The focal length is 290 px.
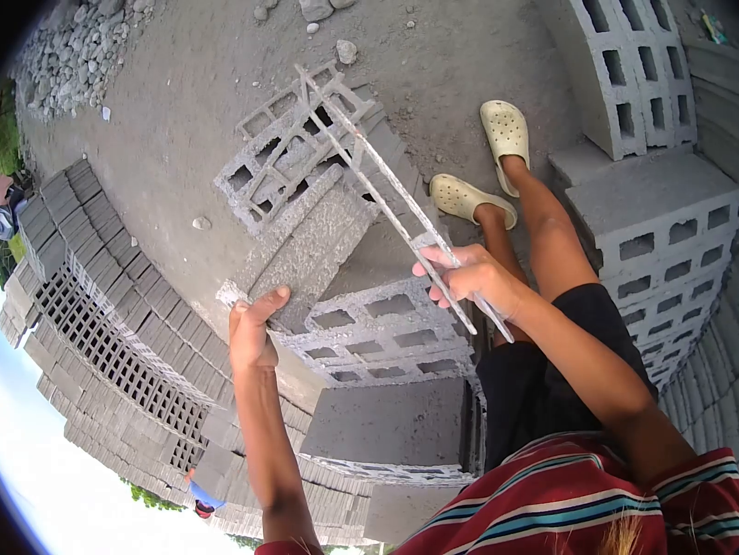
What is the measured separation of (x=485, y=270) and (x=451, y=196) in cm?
57.0

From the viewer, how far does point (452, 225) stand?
2.856 ft

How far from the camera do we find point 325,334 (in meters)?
0.55

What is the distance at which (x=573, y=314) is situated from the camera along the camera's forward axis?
1.004 ft

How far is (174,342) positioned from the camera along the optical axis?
1.62m

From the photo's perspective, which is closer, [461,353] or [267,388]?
[267,388]

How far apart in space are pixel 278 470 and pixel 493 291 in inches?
12.34

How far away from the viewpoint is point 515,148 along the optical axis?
0.58 metres

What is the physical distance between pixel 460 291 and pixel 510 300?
50mm

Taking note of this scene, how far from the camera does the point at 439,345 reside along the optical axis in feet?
1.65

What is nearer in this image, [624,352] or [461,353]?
[624,352]

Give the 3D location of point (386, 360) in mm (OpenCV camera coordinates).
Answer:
(33, 172, 570)

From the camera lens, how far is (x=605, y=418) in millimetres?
199

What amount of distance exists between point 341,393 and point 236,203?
560 mm

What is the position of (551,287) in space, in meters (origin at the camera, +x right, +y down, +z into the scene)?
(0.246, 0.013, 0.327)

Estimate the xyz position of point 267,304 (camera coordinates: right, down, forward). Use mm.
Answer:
(-106, 27, 281)

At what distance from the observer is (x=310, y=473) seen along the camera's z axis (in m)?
2.55

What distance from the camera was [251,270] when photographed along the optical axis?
281 mm

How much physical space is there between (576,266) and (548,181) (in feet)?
1.64

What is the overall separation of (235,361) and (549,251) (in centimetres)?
42.0
